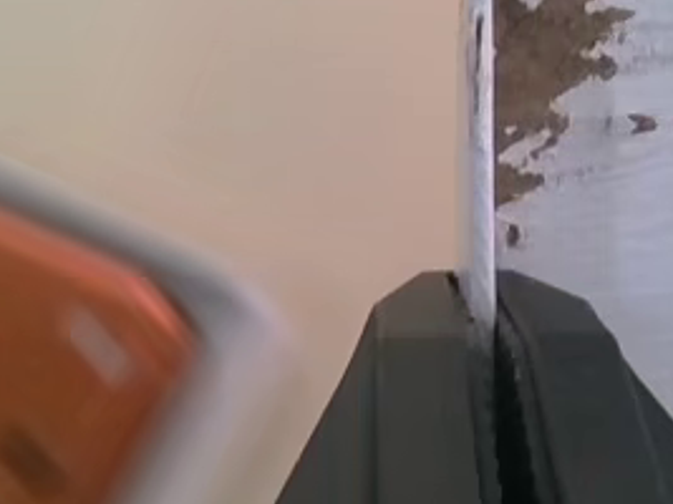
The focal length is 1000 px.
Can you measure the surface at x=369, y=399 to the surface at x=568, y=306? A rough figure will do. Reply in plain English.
The vector from the surface at x=369, y=399 to the surface at x=568, y=306 has a length of 2 cm.
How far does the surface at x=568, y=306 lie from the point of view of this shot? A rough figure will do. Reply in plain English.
Along the camera's viewing axis, the surface at x=568, y=306 is 8 cm out.
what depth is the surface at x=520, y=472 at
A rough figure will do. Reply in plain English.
The distance from the camera to the surface at x=520, y=472 is 7 cm.
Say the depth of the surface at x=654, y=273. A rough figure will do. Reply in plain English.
From where the picture was taken, the surface at x=654, y=273 is about 11 cm away.
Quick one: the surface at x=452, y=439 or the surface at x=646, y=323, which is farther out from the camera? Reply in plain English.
Of the surface at x=646, y=323 and the surface at x=452, y=439, the one with the larger depth is the surface at x=646, y=323.
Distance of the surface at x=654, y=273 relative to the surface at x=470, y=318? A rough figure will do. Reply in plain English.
The segment joining the surface at x=470, y=318 and the surface at x=654, y=273 has a length of 4 cm.
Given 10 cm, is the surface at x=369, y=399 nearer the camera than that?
yes
